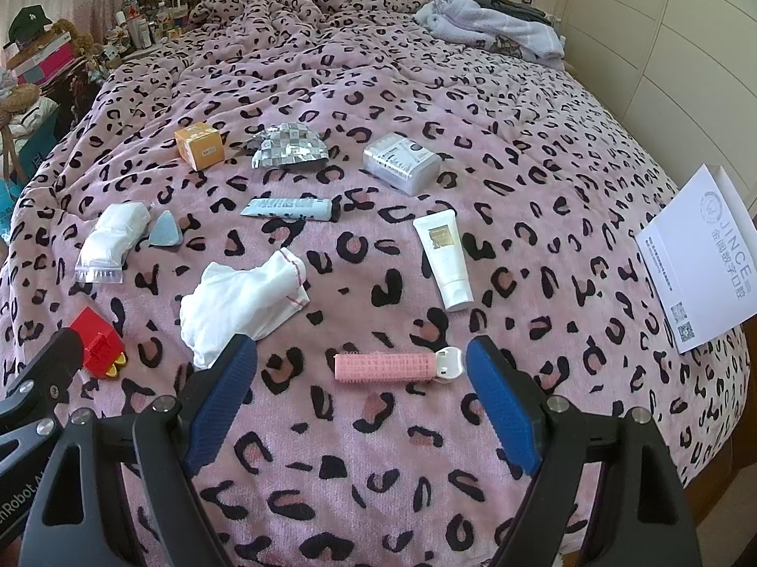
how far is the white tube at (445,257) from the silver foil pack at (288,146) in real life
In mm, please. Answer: 236mm.
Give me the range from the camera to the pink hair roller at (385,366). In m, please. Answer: 0.247m.
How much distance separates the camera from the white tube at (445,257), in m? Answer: 0.308m.
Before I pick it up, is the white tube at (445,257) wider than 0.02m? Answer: Yes.
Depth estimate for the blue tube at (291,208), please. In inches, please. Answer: 13.7in.
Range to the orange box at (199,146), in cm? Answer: 37.2cm.
